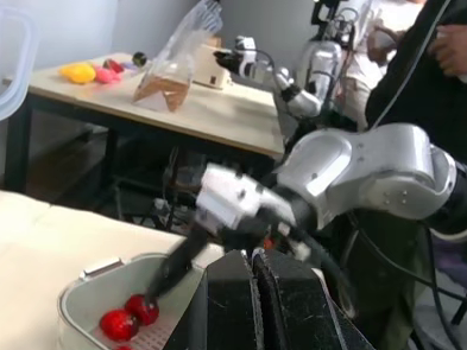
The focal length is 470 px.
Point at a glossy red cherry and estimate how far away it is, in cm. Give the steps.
Pixel: (147, 312)
Endpoints: (131, 297), (156, 320)
Size in the image = sqrt((156 - 131)^2 + (320 - 297)^2) = 34 px
Physical size ≈ 3.1 cm
Distance = focal length * physical size / size in the image = 470 * 3.1 / 34 = 42.9 cm
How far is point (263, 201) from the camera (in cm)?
32.1
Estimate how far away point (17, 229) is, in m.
0.578
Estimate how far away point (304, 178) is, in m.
0.347
